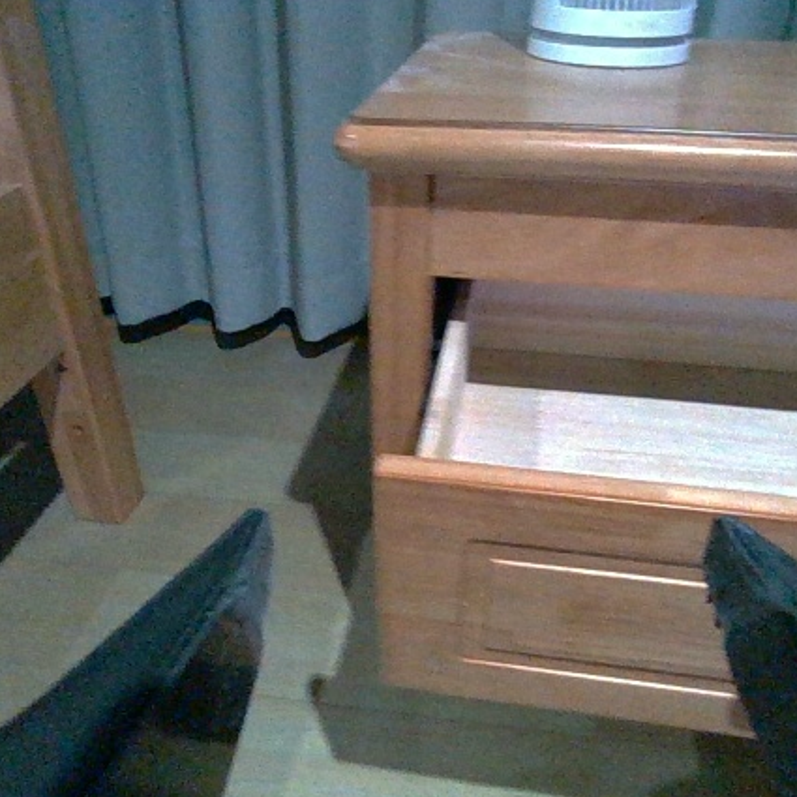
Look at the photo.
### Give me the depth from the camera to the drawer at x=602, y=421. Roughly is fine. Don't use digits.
Five hundred twenty-four millimetres

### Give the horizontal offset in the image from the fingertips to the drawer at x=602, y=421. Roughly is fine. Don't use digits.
One hundred twenty-one millimetres to the right

